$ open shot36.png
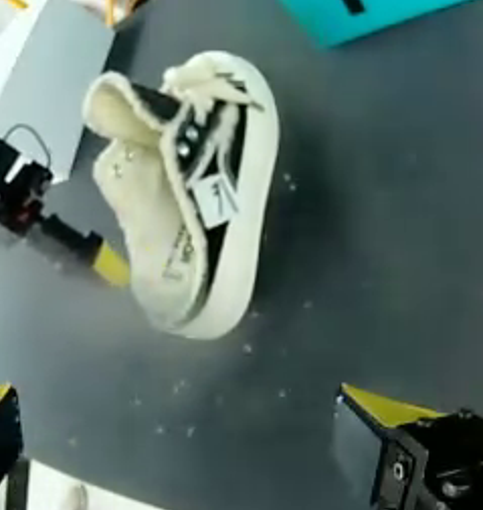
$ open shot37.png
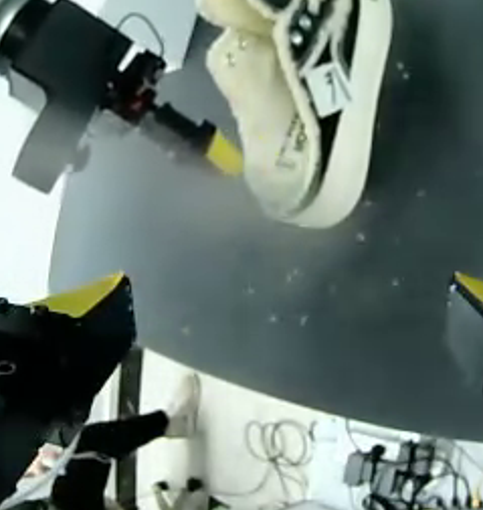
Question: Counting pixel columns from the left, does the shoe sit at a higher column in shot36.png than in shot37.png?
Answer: No

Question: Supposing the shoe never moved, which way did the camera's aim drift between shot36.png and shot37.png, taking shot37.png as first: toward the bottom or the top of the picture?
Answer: The top

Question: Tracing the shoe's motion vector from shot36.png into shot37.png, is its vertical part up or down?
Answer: Up

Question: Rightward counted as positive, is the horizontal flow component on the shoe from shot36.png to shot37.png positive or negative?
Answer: Positive

